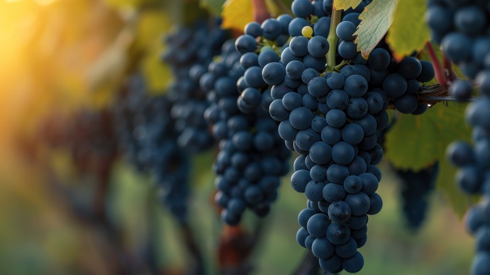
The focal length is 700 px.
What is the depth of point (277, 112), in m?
0.425
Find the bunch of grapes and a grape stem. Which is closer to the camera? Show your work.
Bunch of grapes: at (245, 127), depth: about 52.2 cm
Grape stem: at (333, 39), depth: about 42.8 cm
Comparison: 42.8 < 52.2
Answer: grape stem
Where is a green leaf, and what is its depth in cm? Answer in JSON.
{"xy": [431, 146], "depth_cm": 51.4}
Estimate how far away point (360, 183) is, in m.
0.403
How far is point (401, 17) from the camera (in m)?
0.390
